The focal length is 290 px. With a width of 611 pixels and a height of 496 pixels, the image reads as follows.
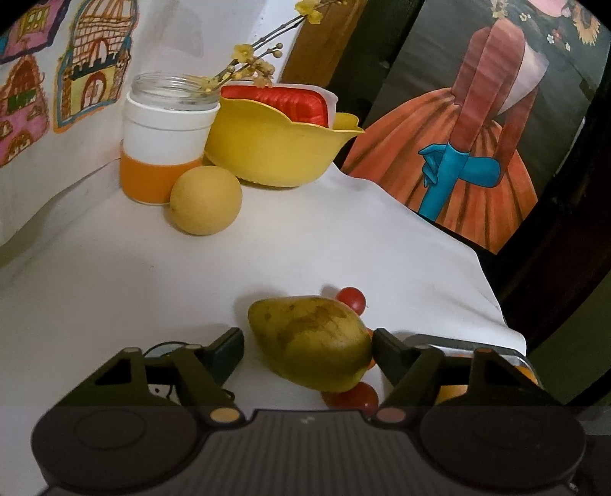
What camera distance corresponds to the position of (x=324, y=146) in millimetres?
273

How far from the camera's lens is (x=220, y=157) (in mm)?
274

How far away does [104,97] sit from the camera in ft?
0.468

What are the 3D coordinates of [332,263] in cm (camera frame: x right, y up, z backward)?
(2.3, 0.1, -26.4)

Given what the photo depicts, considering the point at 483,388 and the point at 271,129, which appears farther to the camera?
the point at 271,129

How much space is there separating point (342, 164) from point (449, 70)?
1.237 feet

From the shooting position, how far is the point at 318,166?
30.8cm

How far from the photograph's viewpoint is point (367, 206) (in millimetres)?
393

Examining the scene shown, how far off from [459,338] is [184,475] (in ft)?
0.898

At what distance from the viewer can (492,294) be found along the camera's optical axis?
0.361 meters

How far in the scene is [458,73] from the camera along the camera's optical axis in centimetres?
48.9

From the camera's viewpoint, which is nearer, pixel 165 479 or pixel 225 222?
pixel 165 479

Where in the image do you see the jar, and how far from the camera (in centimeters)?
(166,134), 17.9 centimeters

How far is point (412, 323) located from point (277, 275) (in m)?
0.129

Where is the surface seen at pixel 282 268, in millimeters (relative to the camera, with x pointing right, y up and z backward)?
(-21, -3, -233)

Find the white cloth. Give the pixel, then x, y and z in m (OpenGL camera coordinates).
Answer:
[306,244], at (-0.002, 0.019, -0.269)

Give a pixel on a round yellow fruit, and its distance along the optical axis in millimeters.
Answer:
[205,200], 195 millimeters

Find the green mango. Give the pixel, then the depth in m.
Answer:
(311, 343), 0.129 m

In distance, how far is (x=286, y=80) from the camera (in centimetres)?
38.5

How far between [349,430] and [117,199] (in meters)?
0.256

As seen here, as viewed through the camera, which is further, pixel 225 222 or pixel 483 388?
pixel 225 222
